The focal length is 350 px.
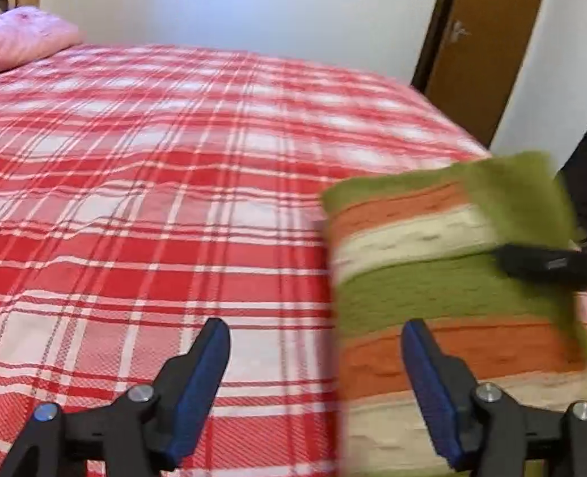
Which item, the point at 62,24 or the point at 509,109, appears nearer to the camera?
the point at 62,24

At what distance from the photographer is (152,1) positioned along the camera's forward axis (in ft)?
5.343

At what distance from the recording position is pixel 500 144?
244.0 cm

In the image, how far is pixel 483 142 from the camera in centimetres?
243.9

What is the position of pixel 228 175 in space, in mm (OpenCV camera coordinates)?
(-78, -74, 402)

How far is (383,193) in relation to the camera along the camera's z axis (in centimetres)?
26.4

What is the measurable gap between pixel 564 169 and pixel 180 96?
2.109m

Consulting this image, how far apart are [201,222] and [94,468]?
23.9cm

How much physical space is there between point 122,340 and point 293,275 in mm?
148

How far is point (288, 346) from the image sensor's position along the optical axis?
23.6cm

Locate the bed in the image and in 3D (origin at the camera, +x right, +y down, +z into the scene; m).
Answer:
(97,201), at (-0.207, -0.039, 0.322)

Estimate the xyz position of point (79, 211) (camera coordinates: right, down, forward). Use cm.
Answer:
(-21.8, -2.6, 30.5)

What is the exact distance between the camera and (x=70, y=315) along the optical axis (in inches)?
8.27

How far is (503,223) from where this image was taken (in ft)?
0.645

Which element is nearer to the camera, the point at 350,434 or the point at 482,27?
the point at 350,434

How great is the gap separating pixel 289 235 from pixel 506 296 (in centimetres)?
21.4

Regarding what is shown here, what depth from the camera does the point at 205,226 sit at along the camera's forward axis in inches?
12.73

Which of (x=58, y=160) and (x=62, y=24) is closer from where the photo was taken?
(x=58, y=160)
